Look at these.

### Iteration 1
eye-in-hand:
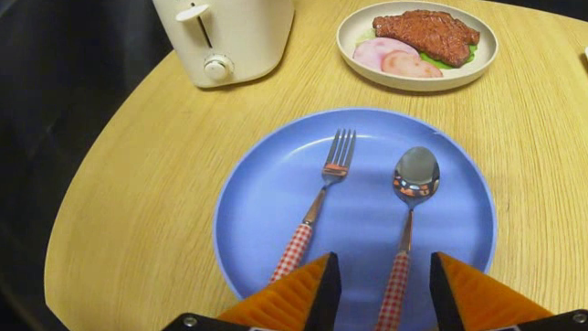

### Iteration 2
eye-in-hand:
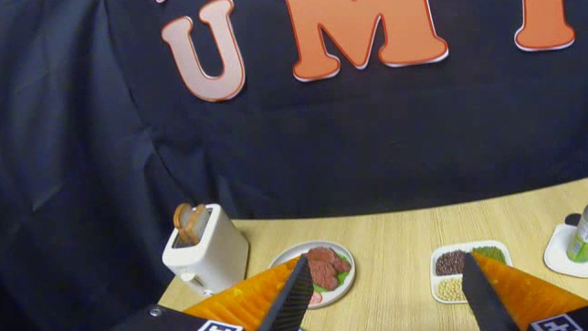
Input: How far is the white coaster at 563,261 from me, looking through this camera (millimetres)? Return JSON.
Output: {"result_mm": 342}
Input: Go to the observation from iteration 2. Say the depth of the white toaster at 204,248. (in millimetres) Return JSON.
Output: {"result_mm": 559}
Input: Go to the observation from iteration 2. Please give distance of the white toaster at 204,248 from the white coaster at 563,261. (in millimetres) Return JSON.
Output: {"result_mm": 671}
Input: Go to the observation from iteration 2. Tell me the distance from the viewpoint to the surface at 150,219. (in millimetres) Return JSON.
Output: {"result_mm": 994}
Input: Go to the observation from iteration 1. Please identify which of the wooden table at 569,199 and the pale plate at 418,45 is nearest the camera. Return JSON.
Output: {"result": "wooden table"}
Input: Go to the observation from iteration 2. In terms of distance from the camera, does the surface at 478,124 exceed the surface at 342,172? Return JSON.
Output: {"result": false}
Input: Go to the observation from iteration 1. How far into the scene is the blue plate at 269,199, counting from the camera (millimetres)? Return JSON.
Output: {"result_mm": 238}
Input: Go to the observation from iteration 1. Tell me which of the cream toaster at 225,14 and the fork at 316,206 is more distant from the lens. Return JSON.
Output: {"result": "cream toaster"}
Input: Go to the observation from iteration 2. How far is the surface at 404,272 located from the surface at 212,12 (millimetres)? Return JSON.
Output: {"result_mm": 815}
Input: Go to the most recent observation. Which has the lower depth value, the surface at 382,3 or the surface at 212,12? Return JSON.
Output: {"result": "surface at 382,3"}
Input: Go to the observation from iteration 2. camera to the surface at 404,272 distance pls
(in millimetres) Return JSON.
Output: {"result_mm": 521}
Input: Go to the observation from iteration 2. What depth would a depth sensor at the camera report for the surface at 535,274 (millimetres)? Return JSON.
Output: {"result_mm": 362}
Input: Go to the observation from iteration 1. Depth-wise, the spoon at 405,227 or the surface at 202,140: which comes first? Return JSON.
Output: {"result": "spoon at 405,227"}
